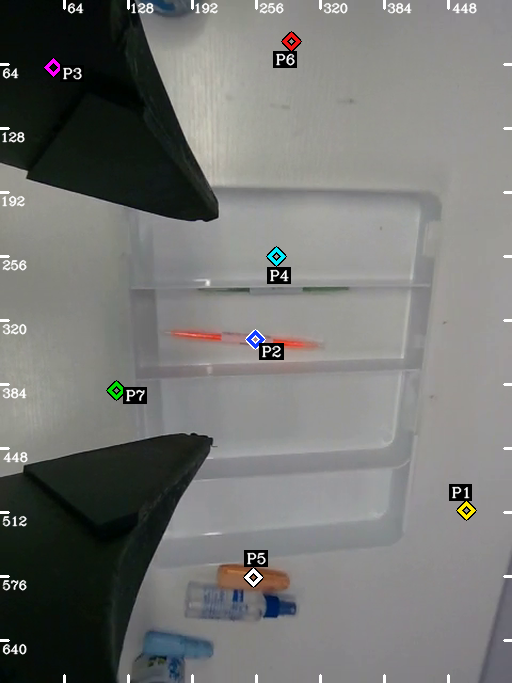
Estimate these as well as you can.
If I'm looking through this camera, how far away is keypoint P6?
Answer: 329 mm from the camera.
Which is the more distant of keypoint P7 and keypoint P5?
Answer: That's keypoint P5.
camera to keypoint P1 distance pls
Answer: The camera is 491 mm from keypoint P1.
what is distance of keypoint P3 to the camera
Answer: It's about 69 mm away.
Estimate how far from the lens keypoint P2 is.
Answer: The depth is 395 mm.
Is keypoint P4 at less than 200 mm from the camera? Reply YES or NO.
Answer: NO.
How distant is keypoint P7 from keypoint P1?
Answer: Best guess: 423 mm.
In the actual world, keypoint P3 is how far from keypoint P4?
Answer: Roughly 313 mm in a straight line.
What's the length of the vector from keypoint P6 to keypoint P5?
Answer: 526 mm
